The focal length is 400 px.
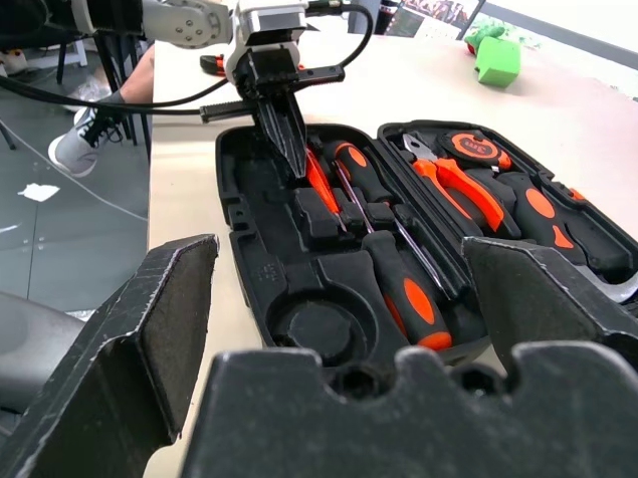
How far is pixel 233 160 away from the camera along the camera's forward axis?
0.31m

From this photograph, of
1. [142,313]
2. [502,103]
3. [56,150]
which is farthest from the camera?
[56,150]

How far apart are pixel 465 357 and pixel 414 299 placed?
0.04 m

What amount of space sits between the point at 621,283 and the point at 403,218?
16.1cm

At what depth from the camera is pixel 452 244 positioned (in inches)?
10.44

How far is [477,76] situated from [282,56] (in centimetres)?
46.9

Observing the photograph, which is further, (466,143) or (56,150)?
(56,150)

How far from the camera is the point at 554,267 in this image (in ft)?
0.23

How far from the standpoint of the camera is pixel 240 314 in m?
0.23

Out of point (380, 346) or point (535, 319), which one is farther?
point (380, 346)

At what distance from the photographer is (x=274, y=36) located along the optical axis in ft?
0.93

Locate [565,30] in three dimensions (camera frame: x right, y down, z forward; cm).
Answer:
(56.6, -47.9, 90.8)

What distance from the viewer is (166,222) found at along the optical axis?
0.29 metres

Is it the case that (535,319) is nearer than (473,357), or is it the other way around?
(535,319)

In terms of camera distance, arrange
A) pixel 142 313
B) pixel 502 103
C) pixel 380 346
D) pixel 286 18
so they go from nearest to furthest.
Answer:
pixel 142 313
pixel 380 346
pixel 286 18
pixel 502 103

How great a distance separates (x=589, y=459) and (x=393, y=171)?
0.974 feet

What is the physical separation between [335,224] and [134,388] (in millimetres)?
222

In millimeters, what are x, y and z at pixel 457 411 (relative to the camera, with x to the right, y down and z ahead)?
(16, 19, 44)

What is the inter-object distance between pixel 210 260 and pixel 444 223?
22.2cm

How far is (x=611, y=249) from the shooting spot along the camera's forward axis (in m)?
0.29

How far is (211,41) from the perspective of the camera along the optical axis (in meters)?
0.35

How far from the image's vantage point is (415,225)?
0.942 ft

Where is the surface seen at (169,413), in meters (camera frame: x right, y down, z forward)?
(-0.025, 0.029, 0.066)
